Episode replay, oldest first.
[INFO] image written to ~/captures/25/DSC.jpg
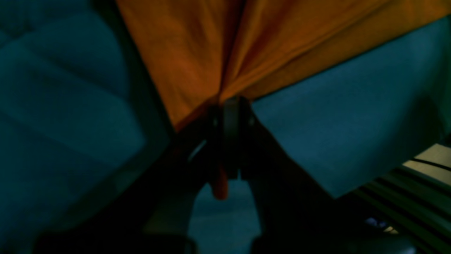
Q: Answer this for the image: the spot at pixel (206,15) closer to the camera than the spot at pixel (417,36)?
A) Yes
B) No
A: A
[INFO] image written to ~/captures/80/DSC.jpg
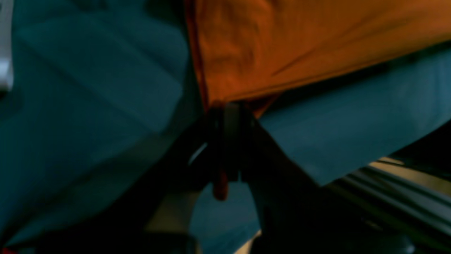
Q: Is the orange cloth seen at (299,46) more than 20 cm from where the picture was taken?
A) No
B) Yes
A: A
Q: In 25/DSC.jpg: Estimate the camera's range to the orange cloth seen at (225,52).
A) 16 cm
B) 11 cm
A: B
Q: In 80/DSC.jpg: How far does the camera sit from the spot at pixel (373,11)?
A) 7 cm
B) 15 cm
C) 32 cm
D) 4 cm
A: B
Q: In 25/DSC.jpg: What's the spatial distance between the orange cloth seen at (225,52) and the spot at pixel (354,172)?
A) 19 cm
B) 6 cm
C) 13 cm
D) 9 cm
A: C
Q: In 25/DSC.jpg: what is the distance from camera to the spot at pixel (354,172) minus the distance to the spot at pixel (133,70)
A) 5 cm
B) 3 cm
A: A
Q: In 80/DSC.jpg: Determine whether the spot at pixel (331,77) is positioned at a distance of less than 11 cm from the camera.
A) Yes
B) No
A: B
